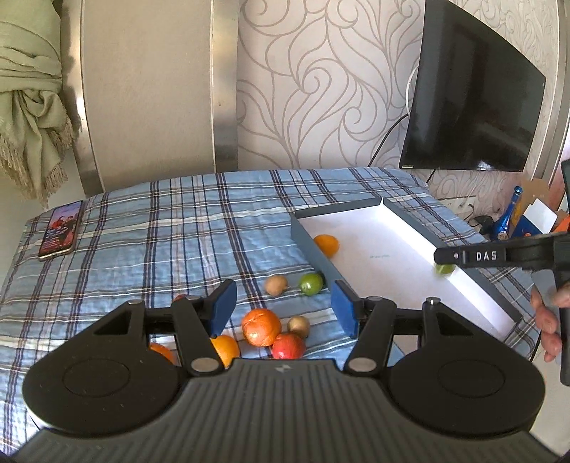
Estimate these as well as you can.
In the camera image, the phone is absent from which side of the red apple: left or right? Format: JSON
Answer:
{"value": "right"}
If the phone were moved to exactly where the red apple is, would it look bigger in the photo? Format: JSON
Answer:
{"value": "yes"}
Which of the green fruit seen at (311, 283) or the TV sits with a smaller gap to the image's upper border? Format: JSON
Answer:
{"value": "the TV"}
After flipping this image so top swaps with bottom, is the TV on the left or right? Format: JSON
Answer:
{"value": "right"}
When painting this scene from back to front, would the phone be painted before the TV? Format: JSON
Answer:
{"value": "no"}
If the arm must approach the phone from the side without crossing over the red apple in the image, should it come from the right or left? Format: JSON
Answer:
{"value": "left"}
